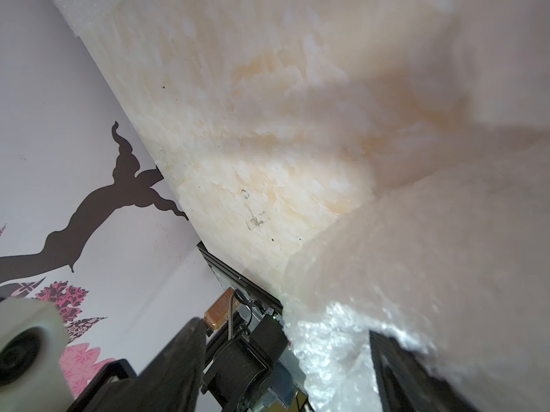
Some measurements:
depth of the surface at (452,39) = 8 cm
depth of the surface at (97,127) = 45 cm
depth of the surface at (487,84) = 8 cm
depth of the surface at (237,361) = 37 cm
depth of the surface at (122,142) = 49 cm
depth of the surface at (295,228) = 24 cm
the surface at (88,74) distance to camera = 43 cm
the surface at (295,228) ↔ the surface at (237,361) distance = 26 cm
